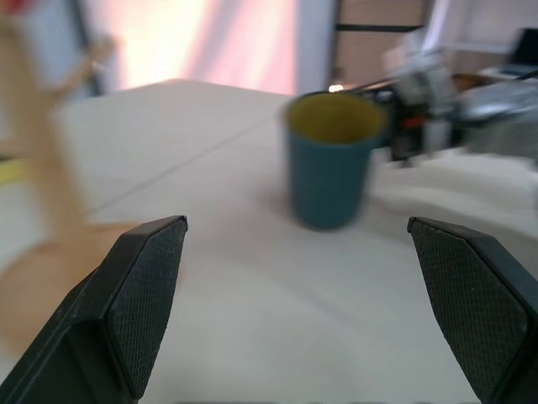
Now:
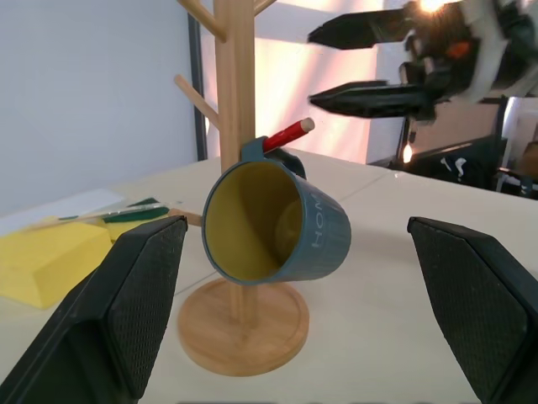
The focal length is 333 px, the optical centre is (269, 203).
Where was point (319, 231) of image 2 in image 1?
moved
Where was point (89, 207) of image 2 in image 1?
out of view
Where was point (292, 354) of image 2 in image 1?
hidden
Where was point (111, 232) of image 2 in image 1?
out of view
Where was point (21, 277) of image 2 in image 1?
out of view
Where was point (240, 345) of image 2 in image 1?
hidden
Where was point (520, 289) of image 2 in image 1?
on the gripper
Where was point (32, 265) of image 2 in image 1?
out of view
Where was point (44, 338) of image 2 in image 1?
on the gripper
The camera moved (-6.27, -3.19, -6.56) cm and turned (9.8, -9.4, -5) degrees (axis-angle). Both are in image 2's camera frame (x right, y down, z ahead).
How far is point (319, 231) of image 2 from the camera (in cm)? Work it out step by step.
Same point in image 1: it moved, so can't triangulate
Depth ≈ 19.8 cm
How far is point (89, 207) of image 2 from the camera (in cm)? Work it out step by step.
Same point in image 1: out of view, so can't triangulate
Depth ≈ 51.9 cm
